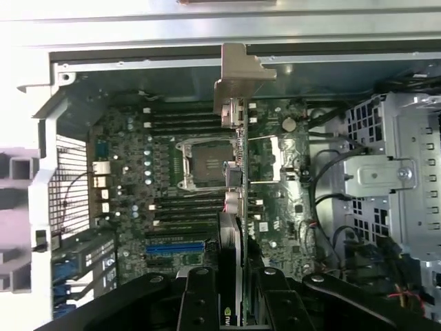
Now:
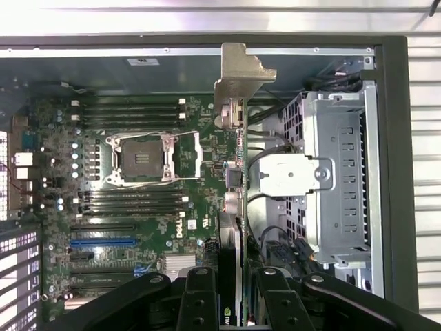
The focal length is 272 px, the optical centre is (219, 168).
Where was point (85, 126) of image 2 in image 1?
[155, 133]
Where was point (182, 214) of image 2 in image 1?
[258, 216]
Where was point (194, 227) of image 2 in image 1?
[266, 230]
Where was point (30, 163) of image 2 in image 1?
[108, 172]
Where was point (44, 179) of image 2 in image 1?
[118, 187]
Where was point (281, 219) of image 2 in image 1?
[347, 219]
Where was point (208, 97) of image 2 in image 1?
[274, 101]
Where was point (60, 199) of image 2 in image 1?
[135, 206]
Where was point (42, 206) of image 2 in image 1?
[117, 214]
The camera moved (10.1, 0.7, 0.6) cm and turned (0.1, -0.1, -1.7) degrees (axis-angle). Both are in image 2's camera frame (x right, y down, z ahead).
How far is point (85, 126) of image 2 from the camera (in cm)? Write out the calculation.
Same point in image 1: (155, 133)
Lens distortion: small
With the camera's turn undone = (155, 133) rotated by (-0.1, 0.1, 1.7) degrees = (157, 132)
Disparity in x = 157 - 85 = 72 px
Pixels from centre = 157 - 219 = -62 px
Depth = (focal length * move right - pixels from centre * move ahead) / disparity = (272 * 10.1 - (-62) * 0.6) / 72 = (2747.2 - (-37.2)) / 72 = 2784.4 / 72 = 38.7 cm
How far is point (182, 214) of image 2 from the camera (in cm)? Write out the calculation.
Same point in image 1: (258, 216)
Lens distortion: small
With the camera's turn undone = (258, 216) rotated by (-0.1, 0.1, 1.7) degrees = (257, 218)
Disparity in x = 257 - 182 = 75 px
Pixels from centre = 257 - 219 = 38 px
Depth = (focal length * move right - pixels from centre * move ahead) / disparity = (272 * 10.1 - 38 * 0.6) / 75 = (2747.2 - 22.8) / 75 = 2724.4 / 75 = 36.3 cm
